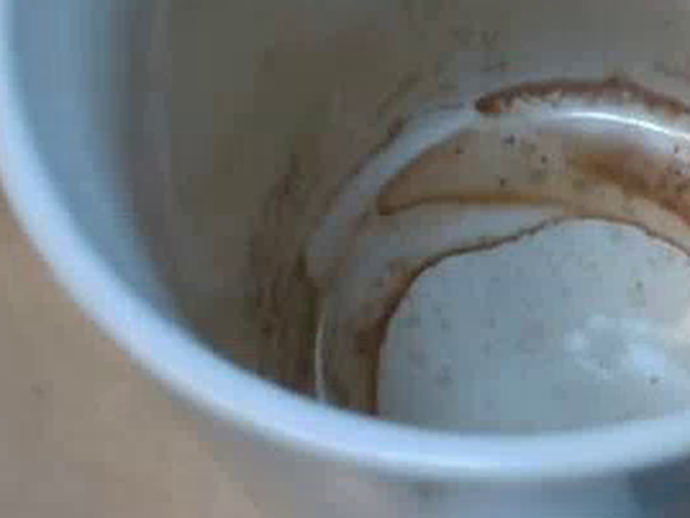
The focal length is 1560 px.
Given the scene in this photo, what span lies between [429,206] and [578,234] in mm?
18

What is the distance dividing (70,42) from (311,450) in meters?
0.044

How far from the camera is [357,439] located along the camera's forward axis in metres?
0.102

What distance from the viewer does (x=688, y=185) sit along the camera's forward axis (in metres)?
0.181

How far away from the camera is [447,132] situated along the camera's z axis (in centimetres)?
18.4

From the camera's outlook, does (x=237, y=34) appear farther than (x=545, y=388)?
No

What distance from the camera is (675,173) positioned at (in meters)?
0.181

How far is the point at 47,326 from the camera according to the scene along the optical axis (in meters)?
0.333

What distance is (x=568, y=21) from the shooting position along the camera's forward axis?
0.574 ft

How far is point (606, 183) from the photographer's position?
183mm

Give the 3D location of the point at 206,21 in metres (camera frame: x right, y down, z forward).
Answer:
(-0.013, -0.022, 0.153)

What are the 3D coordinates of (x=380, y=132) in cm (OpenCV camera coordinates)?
(0.4, -1.4, 18.0)

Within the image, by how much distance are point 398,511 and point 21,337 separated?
0.233m

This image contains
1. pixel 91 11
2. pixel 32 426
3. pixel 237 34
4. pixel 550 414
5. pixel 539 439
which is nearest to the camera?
pixel 539 439

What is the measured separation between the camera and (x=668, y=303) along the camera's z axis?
0.592 feet

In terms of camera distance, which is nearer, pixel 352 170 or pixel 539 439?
pixel 539 439

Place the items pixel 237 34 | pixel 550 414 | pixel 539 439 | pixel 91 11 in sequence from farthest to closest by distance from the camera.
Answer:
pixel 550 414 > pixel 237 34 > pixel 91 11 > pixel 539 439

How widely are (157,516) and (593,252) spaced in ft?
0.499

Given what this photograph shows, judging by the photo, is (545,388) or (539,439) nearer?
(539,439)

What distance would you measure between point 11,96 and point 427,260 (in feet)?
0.248

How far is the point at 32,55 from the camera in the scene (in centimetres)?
12.3

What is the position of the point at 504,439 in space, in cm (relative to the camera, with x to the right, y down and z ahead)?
(1.0, 1.2, 10.3)

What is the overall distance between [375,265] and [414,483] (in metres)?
0.081
